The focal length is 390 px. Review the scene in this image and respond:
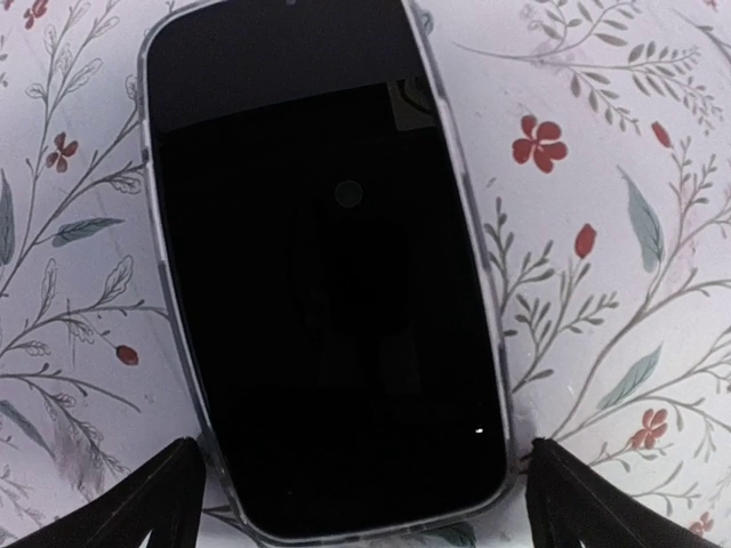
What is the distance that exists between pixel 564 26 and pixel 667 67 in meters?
0.043

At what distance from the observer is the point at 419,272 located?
0.298 feet

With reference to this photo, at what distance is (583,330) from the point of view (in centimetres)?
9.4

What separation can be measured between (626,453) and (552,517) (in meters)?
0.040

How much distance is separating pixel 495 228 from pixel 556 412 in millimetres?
54

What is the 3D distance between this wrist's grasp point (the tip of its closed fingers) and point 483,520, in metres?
0.042

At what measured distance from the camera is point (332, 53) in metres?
0.091

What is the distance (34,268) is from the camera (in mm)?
96

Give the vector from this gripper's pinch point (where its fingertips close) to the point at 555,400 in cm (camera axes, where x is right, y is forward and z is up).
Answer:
(5.3, 0.1, 1.6)

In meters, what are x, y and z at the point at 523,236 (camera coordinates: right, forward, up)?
(0.042, 0.095, 0.008)

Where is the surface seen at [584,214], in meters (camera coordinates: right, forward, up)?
(0.061, 0.094, 0.015)

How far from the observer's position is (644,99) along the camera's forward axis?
9.4cm

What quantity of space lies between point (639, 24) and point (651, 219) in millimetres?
72

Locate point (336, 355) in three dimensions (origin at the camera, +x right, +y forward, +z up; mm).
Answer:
(-6, 90, -20)

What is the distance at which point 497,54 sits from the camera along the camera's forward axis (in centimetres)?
9.5

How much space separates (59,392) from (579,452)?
0.163 meters

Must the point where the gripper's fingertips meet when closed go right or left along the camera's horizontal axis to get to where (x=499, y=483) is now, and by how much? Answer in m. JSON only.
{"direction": "right", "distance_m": 0.037}

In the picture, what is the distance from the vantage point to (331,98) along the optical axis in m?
0.091

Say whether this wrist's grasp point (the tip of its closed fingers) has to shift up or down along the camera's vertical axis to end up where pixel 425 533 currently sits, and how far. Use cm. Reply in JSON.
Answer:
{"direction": "down", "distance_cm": 2.5}

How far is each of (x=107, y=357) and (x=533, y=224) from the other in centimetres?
12.5

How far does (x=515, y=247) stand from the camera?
0.311 feet

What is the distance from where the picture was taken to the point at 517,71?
0.095 m
